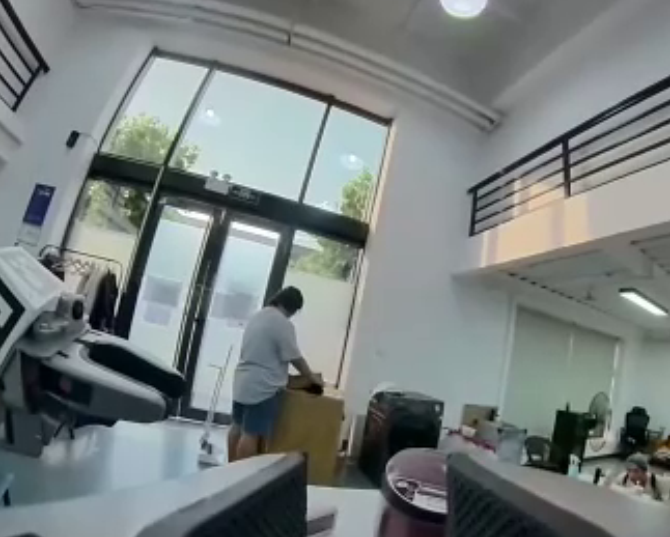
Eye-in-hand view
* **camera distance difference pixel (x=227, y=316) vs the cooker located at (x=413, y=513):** 3.02 m
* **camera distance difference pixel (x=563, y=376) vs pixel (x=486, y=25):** 0.72 m
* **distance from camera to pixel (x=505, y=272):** 4.02 m
